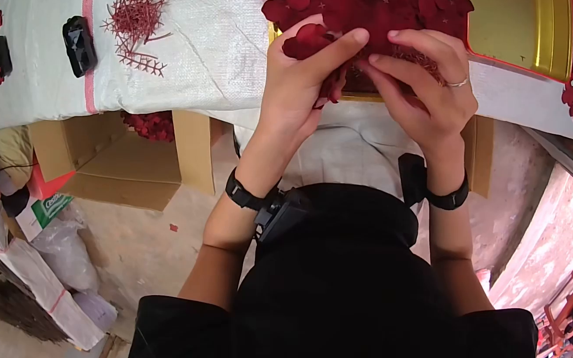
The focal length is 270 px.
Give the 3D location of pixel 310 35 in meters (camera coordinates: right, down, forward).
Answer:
(0.019, -0.115, 0.194)

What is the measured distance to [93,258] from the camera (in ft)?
5.151

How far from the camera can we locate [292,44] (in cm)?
19.9

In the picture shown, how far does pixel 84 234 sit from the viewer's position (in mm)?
1482

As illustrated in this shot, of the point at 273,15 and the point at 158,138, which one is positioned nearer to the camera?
the point at 273,15

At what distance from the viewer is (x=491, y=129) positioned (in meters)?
0.554

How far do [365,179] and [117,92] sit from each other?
1.365ft

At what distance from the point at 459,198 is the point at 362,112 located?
0.573ft

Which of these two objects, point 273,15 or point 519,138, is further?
point 519,138

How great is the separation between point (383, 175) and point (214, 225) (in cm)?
24.9

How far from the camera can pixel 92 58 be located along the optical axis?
33.2 centimetres

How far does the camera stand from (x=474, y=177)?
2.277 feet

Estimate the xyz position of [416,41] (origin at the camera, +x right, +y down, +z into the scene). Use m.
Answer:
(0.092, -0.097, 0.156)

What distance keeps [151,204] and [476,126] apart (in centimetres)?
92.0

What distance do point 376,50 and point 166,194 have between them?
65.4 cm

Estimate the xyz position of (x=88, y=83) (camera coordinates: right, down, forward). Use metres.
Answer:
(-0.353, -0.168, 0.361)

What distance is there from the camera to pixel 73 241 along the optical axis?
133.5cm

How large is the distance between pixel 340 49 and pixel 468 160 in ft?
2.456

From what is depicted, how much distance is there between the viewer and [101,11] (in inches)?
11.88

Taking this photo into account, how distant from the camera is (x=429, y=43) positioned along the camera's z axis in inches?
5.92
